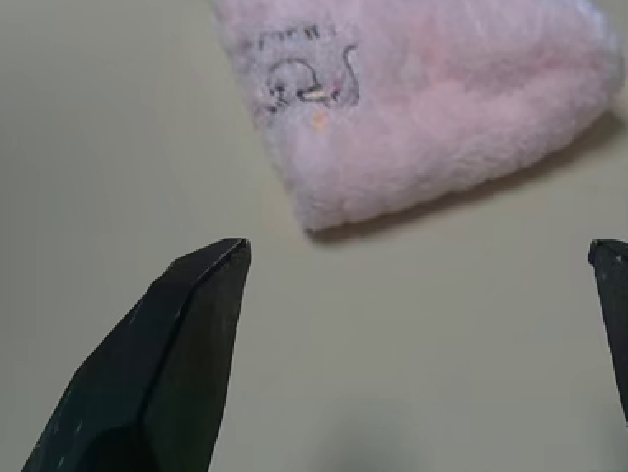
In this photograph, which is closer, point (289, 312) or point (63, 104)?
point (289, 312)

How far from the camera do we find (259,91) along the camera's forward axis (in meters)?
0.25

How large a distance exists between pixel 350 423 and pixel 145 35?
19.4 centimetres

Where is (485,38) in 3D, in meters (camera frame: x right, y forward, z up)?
(0.067, 0.247, 0.077)

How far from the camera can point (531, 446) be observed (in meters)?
0.16

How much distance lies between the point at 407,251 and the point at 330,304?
1.20 inches

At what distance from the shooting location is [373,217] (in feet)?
0.69

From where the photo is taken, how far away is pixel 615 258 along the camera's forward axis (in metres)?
0.11

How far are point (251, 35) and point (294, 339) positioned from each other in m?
0.14

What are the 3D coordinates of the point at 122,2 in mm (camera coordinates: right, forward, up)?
(-88, 298, 108)

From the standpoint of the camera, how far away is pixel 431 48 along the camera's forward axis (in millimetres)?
248

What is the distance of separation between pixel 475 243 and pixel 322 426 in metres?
0.07

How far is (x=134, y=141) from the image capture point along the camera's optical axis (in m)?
0.24

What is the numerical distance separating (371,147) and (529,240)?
0.06 meters

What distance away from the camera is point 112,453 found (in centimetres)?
7.7

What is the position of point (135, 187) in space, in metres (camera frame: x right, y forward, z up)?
(-0.061, 0.224, 0.017)

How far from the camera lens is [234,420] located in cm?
17.0

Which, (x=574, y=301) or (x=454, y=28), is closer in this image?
(x=574, y=301)

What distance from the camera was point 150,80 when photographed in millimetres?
260

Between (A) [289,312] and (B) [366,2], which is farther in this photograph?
(B) [366,2]

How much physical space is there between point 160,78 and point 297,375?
14.3 centimetres
